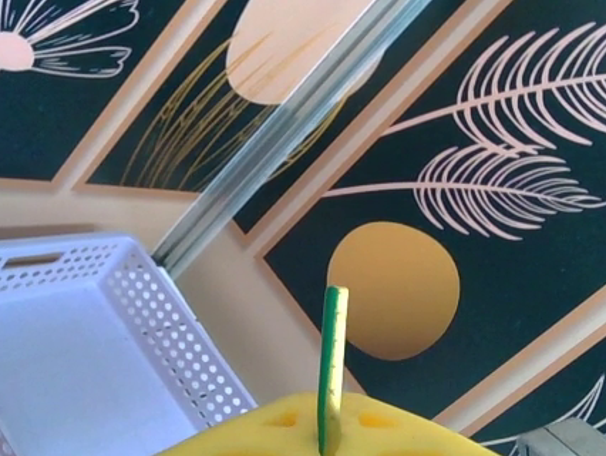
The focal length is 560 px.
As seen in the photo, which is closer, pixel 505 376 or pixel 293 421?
pixel 293 421

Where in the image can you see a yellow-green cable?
(332,354)

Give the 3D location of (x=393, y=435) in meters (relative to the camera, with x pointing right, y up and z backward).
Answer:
(0.012, -0.028, -0.076)

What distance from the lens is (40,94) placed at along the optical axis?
1.598 feet

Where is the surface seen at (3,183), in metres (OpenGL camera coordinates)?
(-0.287, 0.043, -0.544)

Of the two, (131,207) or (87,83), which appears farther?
(131,207)

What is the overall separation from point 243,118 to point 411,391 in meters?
0.406

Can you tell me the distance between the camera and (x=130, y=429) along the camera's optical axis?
577 mm

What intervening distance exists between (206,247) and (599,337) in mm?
539

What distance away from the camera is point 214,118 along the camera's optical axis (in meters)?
0.680

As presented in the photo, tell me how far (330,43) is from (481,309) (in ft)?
1.243

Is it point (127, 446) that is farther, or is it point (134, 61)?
point (127, 446)

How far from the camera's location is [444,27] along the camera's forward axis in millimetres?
681

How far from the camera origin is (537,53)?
633mm

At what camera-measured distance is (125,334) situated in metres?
0.665

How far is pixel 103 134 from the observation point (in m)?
0.577

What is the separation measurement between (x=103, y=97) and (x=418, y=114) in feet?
1.229

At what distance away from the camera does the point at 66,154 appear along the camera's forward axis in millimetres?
567
